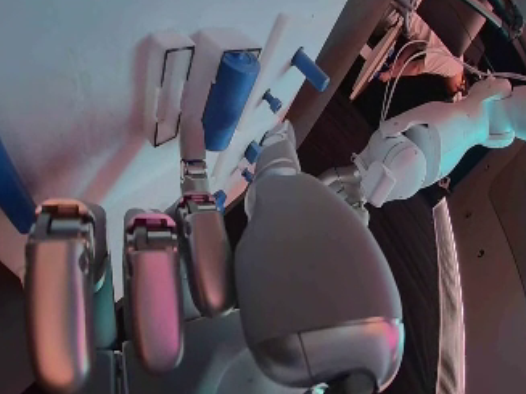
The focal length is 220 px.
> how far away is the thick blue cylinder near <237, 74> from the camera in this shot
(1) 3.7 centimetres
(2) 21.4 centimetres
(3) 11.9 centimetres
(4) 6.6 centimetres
3
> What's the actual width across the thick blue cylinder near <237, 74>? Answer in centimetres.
2.3 centimetres
